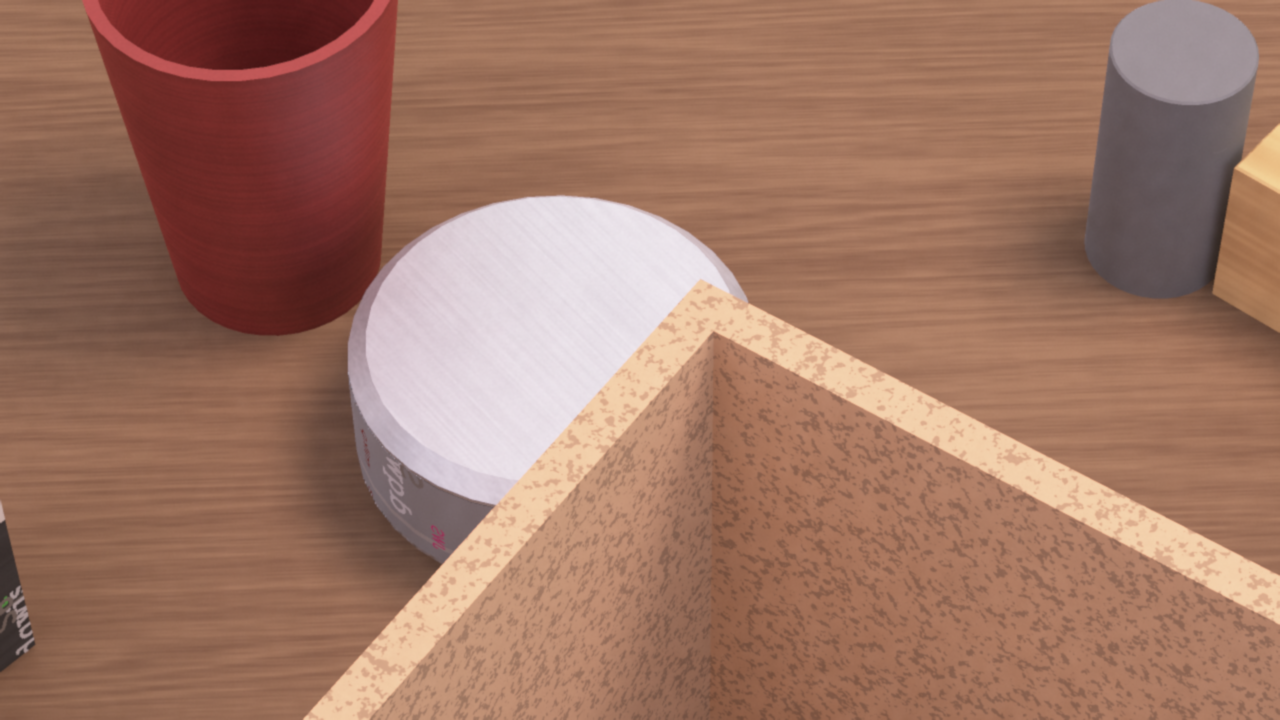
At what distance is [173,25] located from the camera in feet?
2.505

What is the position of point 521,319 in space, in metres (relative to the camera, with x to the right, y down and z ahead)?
(-0.025, -0.008, 0.736)

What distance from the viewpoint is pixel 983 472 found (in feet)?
1.561

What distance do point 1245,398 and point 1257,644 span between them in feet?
1.007

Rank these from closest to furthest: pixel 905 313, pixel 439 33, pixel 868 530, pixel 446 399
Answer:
pixel 868 530
pixel 446 399
pixel 905 313
pixel 439 33

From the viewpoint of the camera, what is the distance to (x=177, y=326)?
2.566 ft

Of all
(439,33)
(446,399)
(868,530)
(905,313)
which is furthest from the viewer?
(439,33)

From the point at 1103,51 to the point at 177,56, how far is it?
0.716 feet

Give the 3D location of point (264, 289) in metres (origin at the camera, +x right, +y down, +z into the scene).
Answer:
(-0.081, -0.015, 0.765)

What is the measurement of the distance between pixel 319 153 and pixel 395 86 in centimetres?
9.9

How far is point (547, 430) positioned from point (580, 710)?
0.207 metres

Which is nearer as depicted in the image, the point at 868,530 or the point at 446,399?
the point at 868,530

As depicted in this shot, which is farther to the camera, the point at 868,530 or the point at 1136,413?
the point at 1136,413

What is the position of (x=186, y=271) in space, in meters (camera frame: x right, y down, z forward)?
(-0.098, -0.019, 0.772)

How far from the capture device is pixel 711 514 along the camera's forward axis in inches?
20.62

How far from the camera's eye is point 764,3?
2.771 feet

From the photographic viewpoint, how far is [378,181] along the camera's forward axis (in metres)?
0.762

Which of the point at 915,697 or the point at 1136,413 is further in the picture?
the point at 1136,413

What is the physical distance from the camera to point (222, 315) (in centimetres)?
77.8

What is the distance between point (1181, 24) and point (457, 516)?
0.185 m

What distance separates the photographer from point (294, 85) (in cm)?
71.0

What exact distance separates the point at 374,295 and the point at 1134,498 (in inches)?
6.50

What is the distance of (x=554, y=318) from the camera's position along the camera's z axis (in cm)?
73.6
